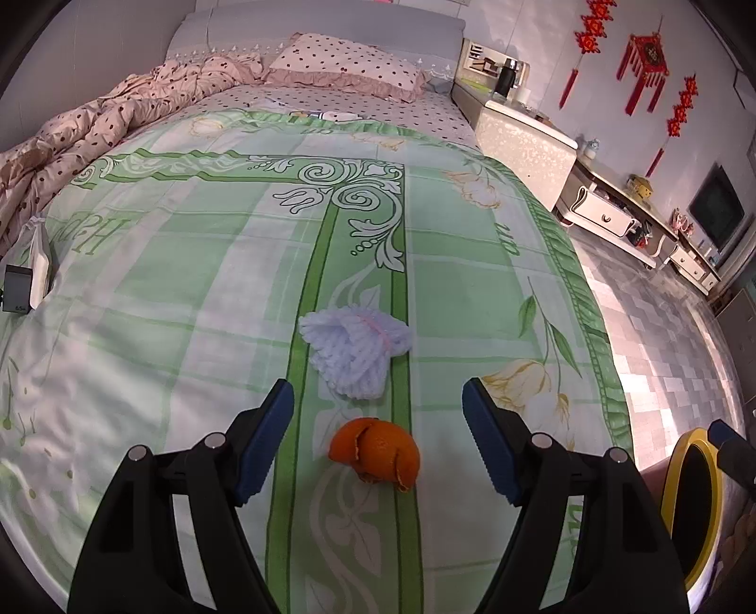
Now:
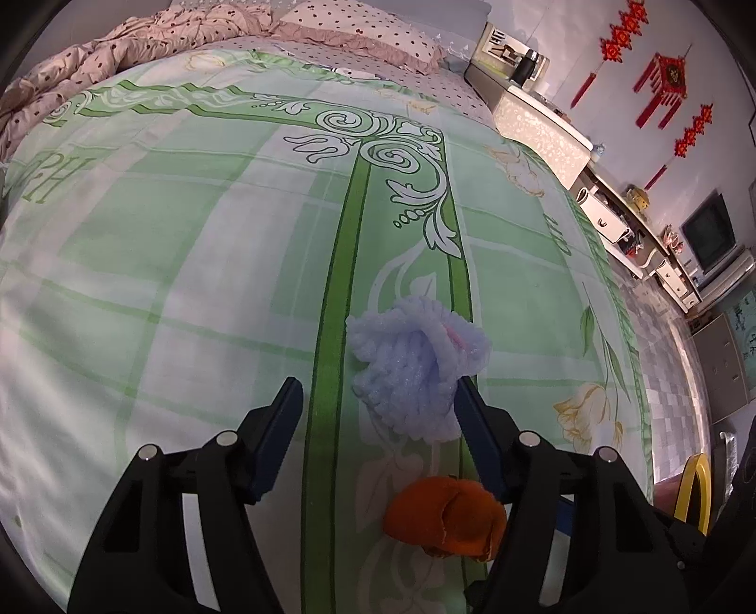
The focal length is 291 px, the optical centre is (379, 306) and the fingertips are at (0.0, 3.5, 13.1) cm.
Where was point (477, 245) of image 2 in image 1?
[420, 260]
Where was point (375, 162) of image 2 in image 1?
[342, 205]
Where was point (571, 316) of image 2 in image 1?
[509, 306]
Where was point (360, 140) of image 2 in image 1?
[333, 187]
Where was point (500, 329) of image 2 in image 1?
[432, 321]
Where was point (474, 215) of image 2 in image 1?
[422, 236]
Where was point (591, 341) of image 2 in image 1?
[531, 325]
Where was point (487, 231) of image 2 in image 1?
[432, 247]
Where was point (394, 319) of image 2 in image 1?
[326, 318]
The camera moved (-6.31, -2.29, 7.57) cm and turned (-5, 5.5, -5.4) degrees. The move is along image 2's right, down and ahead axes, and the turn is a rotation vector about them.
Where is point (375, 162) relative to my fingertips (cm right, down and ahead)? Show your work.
Same point in image 1: (342, 205)
Lens distortion: small
Corrected for the turn = (342, 205) rotated by (5, -5.5, 5.4) degrees = (323, 169)
Parallax in x = 323 - 375 = -52 px
Pixels from centre = 323 - 379 = -56 px
Depth = (focal length · move right - pixels from centre · move ahead) / parallax = (291 · (-6.31) - (-56) · 7.57) / (-52) = (-1836.21 - (-423.92)) / (-52) = -1412.29 / (-52) = 27.2 cm
Right of the camera ≈ -0.4 cm
Down from the camera ≈ -14.7 cm
Offset = (right, down, depth) - fingertips = (-0.4, -14.7, 27.2) - (0.0, 3.5, 13.1) = (-0.4, -18.2, 14.1) cm
Between the fingers? no
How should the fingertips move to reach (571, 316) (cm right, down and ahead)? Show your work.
Same point in image 1: (509, 306)
Lens distortion: too large to triangulate
Depth ≈ 22.0 cm
Right of the camera ≈ 17.2 cm
Down from the camera ≈ 0.9 cm
Offset = (right, down, depth) - fingertips = (17.2, 0.9, 22.0) - (0.0, 3.5, 13.1) = (17.2, -2.6, 8.9) cm
Between the fingers? no
